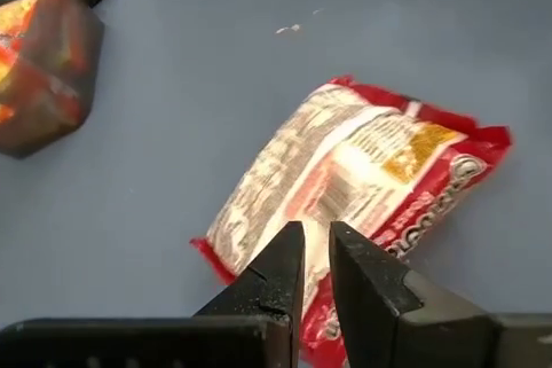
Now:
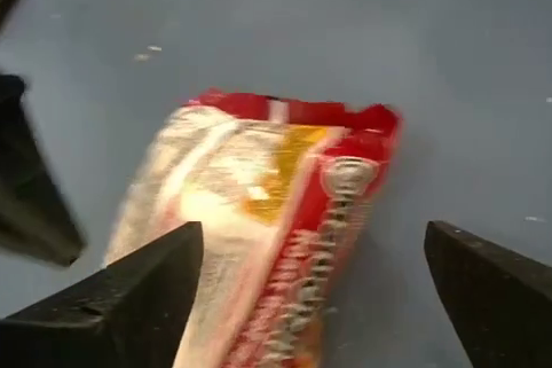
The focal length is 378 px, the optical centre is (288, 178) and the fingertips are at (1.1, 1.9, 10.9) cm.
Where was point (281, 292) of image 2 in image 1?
[396, 231]
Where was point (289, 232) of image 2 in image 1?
[416, 192]
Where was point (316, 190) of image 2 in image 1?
[443, 171]
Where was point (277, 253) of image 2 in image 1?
[407, 206]
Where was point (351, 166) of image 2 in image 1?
[470, 162]
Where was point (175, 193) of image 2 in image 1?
[335, 144]
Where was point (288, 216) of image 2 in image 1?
[418, 182]
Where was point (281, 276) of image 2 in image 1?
[401, 219]
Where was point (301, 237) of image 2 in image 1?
[426, 197]
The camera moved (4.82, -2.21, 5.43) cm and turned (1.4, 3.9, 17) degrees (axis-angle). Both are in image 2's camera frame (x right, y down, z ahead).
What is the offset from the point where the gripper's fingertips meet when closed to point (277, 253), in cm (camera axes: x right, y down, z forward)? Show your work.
Same point in image 1: (407, 206)
Lens distortion: small
With the camera's turn undone = (407, 206) rotated by (-1.4, -3.9, -17) degrees = (384, 183)
Disparity in x = 384 − 277 = 107 px
Pixels from centre = 384 − 288 = 96 px
Depth = (focal length × move right − pixels from centre × move ahead) ÷ disparity = (378 × 4.82 − 96 × 5.43) ÷ 107 = (1821.96 − 521.28) ÷ 107 = 1300.68 ÷ 107 = 12.2 cm
Right of the camera = (x − centre x) × depth ÷ focal length = (277 − 288) × 12.2 ÷ 378 = -0.4 cm
Down from the camera = (y − centre y) × depth ÷ focal length = (253 − 178) × 12.2 ÷ 378 = 2.4 cm
Offset = (right, down, depth) − fingertips = (-0.4, 2.4, 12.2) − (1.1, 1.9, 10.9) = (-1.5, 0.5, 1.3) cm
Is that point where the fingertips would close? maybe
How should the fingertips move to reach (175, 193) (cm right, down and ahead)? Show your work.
Same point in image 1: (335, 144)
Lens distortion: small
With the camera's turn undone = (335, 144) rotated by (-1.4, -3.9, -17) degrees = (299, 145)
Disparity in x = 299 − 175 = 124 px
Pixels from centre = 299 − 288 = 11 px
Depth = (focal length × move right − pixels from centre × move ahead) ÷ disparity = (378 × 4.82 − 11 × 5.43) ÷ 124 = (1821.96 − 59.73) ÷ 124 = 1762.23 ÷ 124 = 14.2 cm
Right of the camera = (x − centre x) × depth ÷ focal length = (175 − 288) × 14.2 ÷ 378 = -4.2 cm
Down from the camera = (y − centre y) × depth ÷ focal length = (193 − 178) × 14.2 ÷ 378 = 0.6 cm
Offset = (right, down, depth) − fingertips = (-4.2, 0.6, 14.2) − (1.1, 1.9, 10.9) = (-5.3, -1.3, 3.3) cm
Is that point where the fingertips would close? no
